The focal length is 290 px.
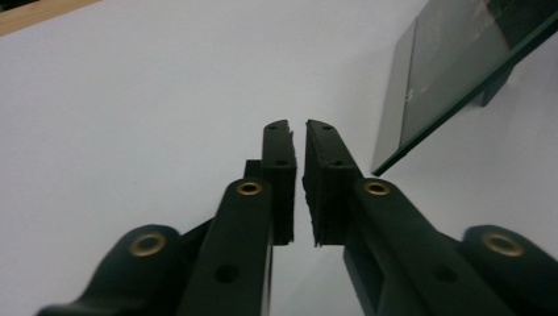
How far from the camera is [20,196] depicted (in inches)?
6.35

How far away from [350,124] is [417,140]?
0.07 m

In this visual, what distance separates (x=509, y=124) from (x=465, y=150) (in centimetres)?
5.2

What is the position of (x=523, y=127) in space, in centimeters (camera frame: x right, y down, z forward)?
(18.1, -2.3, 21.1)

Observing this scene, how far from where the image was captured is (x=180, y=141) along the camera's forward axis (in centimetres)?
19.0

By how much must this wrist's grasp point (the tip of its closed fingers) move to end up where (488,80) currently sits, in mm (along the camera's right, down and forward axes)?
(77, -25, 3)

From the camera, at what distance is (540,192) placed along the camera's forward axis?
0.581ft

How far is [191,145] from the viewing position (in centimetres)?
18.8

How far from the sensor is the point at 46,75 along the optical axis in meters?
0.22

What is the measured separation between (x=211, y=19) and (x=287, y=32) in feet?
0.26

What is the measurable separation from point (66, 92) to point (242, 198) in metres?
0.21

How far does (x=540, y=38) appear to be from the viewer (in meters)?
0.10

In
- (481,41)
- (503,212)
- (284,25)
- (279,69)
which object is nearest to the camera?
(481,41)

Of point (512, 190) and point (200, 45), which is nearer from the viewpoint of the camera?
point (512, 190)

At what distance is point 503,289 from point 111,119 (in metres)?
0.22

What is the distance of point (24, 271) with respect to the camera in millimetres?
137

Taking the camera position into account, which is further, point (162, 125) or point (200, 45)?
point (200, 45)

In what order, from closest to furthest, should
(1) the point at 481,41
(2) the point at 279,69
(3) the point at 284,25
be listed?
(1) the point at 481,41, (2) the point at 279,69, (3) the point at 284,25

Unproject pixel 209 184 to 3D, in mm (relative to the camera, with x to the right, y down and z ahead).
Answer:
(-41, 16, 171)

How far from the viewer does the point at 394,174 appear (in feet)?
0.59

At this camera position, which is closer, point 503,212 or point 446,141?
point 503,212

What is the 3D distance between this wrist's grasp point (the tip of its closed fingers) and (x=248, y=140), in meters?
0.09

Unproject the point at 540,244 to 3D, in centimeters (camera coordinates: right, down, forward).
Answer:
(14.4, 4.8, 15.7)

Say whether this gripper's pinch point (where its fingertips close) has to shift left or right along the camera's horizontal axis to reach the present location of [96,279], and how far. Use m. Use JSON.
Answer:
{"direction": "left", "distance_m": 0.039}

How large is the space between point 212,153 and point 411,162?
0.426 ft

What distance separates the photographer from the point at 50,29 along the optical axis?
26.1 cm

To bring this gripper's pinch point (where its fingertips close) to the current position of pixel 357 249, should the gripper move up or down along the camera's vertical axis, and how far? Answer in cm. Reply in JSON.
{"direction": "down", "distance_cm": 3.0}
